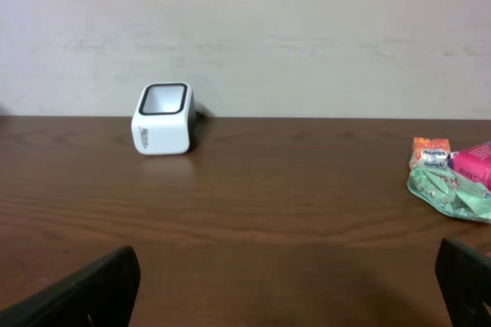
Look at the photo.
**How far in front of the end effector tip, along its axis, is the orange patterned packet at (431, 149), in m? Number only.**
0.33

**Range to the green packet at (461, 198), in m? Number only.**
0.32

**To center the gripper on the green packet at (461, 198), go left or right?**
right

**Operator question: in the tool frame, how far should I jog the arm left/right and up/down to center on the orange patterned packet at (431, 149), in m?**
right by 0.22, down by 0.09

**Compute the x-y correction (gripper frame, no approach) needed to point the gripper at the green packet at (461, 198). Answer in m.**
right by 0.20, down by 0.10

